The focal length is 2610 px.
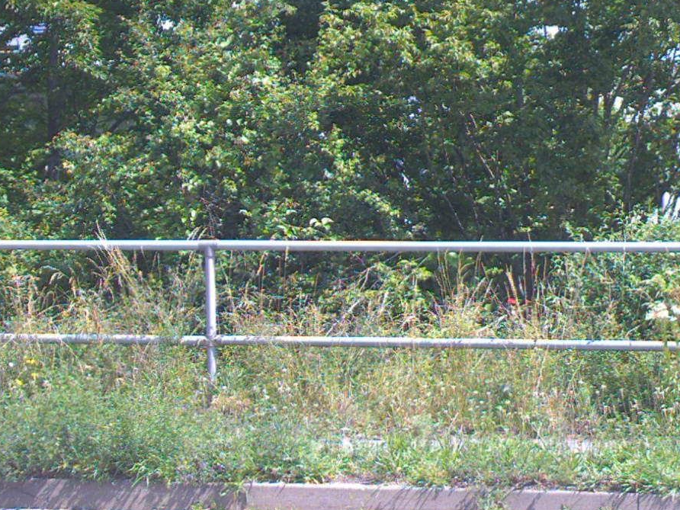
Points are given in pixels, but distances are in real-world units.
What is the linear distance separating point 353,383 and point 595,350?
1501 mm

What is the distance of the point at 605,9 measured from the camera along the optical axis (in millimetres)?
17688

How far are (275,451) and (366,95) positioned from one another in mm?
4722

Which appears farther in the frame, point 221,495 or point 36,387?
point 36,387

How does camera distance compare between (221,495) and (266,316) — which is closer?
(221,495)

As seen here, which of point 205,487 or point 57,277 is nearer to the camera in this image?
point 205,487

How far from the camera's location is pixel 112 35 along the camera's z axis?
849 inches

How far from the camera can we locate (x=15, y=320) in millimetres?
18698

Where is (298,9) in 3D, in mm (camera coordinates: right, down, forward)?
(-283, -1655, 17719)

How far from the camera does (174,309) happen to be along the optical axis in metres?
16.6

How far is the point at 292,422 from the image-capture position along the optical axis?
52.7 feet

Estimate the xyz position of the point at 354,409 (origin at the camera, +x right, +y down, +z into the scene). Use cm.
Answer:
(9, 94, 1594)

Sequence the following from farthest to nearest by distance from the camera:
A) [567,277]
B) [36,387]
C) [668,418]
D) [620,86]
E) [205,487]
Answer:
[567,277], [620,86], [36,387], [668,418], [205,487]

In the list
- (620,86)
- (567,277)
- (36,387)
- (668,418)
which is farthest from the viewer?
(567,277)

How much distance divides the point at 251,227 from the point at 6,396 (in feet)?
7.41

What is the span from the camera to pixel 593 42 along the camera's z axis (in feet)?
58.5

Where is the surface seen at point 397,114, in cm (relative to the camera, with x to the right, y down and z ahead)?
(42, -103, 1928)

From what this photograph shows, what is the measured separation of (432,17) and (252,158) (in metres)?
1.55

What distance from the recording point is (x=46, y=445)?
43.9 feet

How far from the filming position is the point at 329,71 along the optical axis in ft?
62.3

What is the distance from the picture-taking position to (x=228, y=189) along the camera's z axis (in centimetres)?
1786

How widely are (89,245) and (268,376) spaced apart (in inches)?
158

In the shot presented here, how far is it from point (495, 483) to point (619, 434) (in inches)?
112
